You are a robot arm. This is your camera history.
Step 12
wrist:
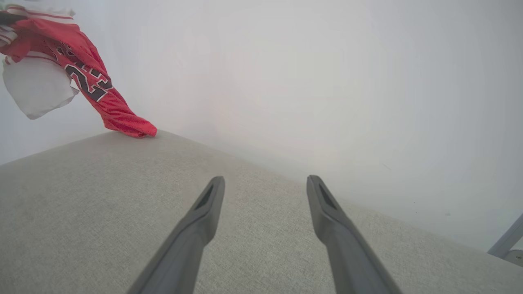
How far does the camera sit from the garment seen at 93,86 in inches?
about 17.1 in
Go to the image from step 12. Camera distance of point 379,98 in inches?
about 16.0 in
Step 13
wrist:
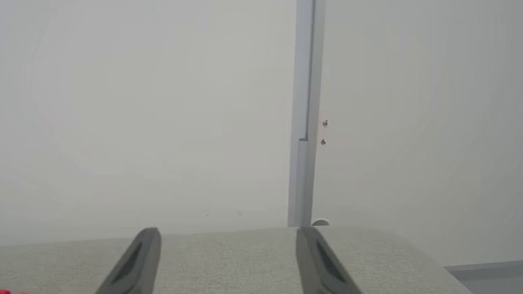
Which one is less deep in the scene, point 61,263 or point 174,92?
point 61,263
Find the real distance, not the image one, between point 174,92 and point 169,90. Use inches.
about 0.4 in
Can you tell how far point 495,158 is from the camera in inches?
about 32.8 in
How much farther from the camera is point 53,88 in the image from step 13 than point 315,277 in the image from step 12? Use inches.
12.5 in
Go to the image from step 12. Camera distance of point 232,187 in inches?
about 14.1 in
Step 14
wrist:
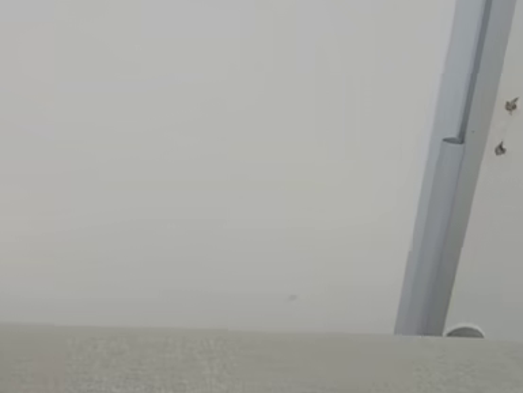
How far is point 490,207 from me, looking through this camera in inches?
about 26.9 in
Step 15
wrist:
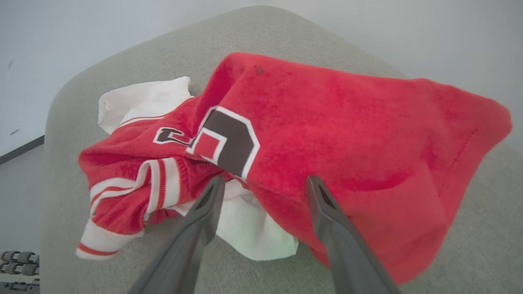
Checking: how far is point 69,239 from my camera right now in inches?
about 7.5 in
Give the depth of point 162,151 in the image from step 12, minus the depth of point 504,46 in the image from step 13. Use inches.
-12.1 in
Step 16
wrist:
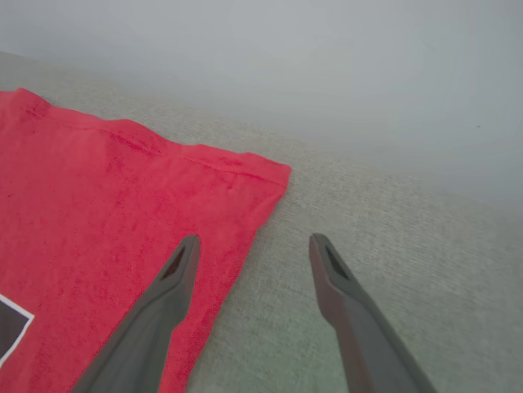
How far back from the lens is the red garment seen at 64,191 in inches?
about 8.3 in
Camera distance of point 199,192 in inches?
about 8.7 in
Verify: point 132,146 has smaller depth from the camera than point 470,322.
no
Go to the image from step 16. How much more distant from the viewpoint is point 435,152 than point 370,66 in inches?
about 2.5 in
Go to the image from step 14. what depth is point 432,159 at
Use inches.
about 25.3 in
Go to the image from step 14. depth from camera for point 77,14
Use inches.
about 21.8 in
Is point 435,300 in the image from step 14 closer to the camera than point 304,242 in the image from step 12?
no
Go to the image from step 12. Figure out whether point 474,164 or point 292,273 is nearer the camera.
point 292,273
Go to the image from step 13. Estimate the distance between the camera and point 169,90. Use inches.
about 23.5 in
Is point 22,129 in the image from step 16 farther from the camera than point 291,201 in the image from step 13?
no
